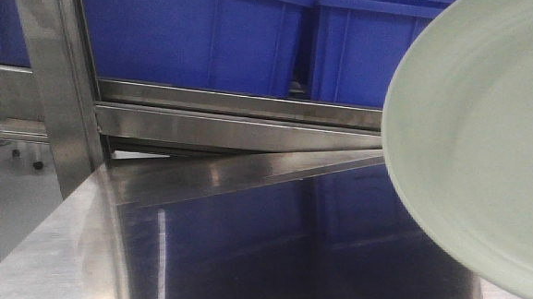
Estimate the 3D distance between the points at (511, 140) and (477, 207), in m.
0.045
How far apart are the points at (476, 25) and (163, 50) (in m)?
0.532
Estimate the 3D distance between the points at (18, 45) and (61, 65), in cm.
15.1
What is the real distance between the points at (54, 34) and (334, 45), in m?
0.374
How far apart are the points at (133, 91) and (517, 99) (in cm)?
53.6
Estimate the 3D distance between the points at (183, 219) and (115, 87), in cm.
24.9
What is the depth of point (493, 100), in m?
0.273
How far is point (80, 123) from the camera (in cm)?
60.4
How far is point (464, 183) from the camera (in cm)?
25.6
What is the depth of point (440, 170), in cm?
26.2
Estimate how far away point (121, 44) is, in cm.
68.4
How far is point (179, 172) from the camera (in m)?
0.647
